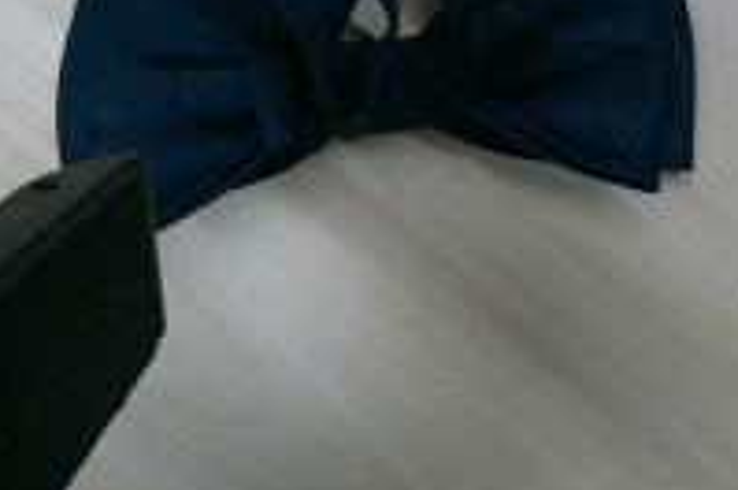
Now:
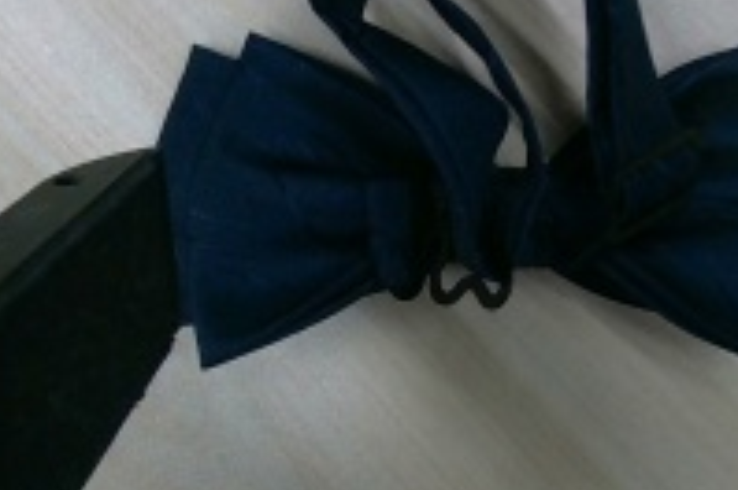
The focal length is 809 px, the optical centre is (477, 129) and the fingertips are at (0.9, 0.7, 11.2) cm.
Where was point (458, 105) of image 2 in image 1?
out of view
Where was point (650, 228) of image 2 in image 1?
[520, 77]
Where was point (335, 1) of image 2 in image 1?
out of view
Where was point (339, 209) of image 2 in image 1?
[229, 92]
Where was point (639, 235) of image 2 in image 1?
[511, 84]
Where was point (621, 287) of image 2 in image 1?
[504, 137]
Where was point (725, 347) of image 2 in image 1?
[602, 178]
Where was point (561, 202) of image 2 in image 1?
[436, 63]
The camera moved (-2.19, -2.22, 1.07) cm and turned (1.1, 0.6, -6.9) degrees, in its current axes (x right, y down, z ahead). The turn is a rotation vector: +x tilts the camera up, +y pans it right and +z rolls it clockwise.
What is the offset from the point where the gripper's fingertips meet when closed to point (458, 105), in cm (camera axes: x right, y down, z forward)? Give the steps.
Match in image 1: out of view, so can't triangulate
Depth by eye ≈ 13.8 cm
Right of the camera = (x − centre x) × depth / focal length = (458 − 477) × 13.8 / 809 = -0.3 cm
Down from the camera = (y − centre y) × depth / focal length = (105 − 129) × 13.8 / 809 = -0.4 cm
From the fingertips = (right, down, depth) − fingertips = (-0.3, -0.4, 13.8) − (0.9, 0.7, 11.2) = (-1.2, -1.1, 2.6) cm
Between the fingers? no
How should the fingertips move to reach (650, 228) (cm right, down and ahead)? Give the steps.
Match in image 1: (520, 77)
Lens distortion: small
Corrected for the turn = (520, 77) rotated by (-1.1, -0.6, 6.9) degrees = (516, 98)
Disparity in x = 516 − 650 = -134 px
Pixels from centre = 516 − 477 = 39 px
Depth = (focal length × move right − pixels from centre × move ahead) / disparity = (809 × (-2.19) − 39 × 1.07) / (-134) = (-1771.71 − 41.73) / (-134) = -1813.44 / (-134) = 13.5 cm
Right of the camera = (x − centre x) × depth / focal length = (650 − 477) × 13.5 / 809 = 2.9 cm
Down from the camera = (y − centre y) × depth / focal length = (228 − 129) × 13.5 / 809 = 1.7 cm
From the fingertips = (right, down, depth) − fingertips = (2.9, 1.7, 13.5) − (0.9, 0.7, 11.2) = (2.0, 1.0, 2.3) cm
Between the fingers? no
